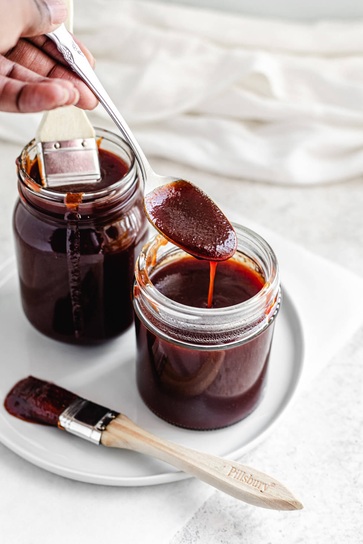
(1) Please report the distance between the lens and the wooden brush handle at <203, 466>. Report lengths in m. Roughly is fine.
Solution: 0.49m
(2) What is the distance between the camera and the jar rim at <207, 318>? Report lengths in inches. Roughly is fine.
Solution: 19in
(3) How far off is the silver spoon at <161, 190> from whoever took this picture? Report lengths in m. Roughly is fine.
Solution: 0.51m
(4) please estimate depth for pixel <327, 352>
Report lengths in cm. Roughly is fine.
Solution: 59cm
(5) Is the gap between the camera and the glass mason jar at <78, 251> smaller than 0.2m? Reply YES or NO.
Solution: NO
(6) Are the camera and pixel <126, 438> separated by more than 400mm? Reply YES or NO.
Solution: YES
